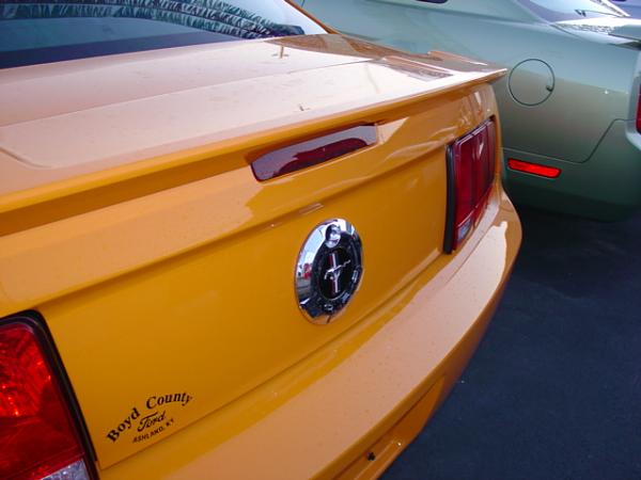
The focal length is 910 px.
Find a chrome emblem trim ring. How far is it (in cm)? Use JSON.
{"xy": [328, 270], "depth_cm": 127.3}
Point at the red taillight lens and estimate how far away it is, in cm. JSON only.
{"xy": [469, 180], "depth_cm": 162.2}
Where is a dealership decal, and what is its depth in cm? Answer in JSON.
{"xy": [150, 417], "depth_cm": 111.3}
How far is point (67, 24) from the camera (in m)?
1.523
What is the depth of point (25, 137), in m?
1.103
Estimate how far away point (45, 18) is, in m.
1.505
